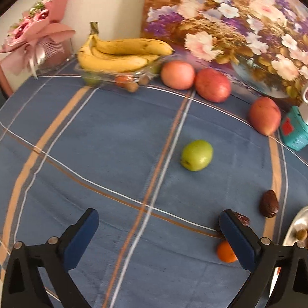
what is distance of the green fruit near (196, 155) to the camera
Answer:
approx. 18.3 centimetres
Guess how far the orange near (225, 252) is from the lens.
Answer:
approx. 13.0 centimetres
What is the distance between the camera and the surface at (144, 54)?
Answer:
approx. 24.7 centimetres
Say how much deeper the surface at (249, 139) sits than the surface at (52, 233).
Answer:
approx. 8.6 centimetres
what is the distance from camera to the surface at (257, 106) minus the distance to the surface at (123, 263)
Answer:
approx. 8.5 centimetres
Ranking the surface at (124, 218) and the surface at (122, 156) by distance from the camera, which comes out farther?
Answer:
the surface at (122, 156)
